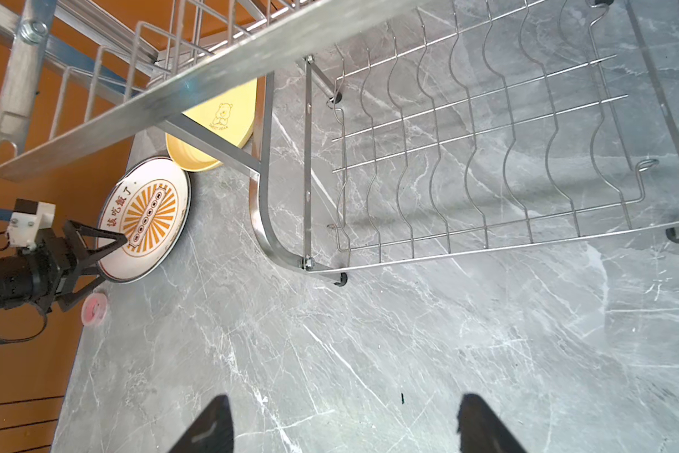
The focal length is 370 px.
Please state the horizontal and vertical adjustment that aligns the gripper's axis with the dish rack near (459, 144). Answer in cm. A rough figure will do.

Right 13 centimeters / down 5 centimeters

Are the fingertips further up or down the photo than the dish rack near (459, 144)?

Down

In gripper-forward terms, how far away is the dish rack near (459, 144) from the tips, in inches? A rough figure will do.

13 inches

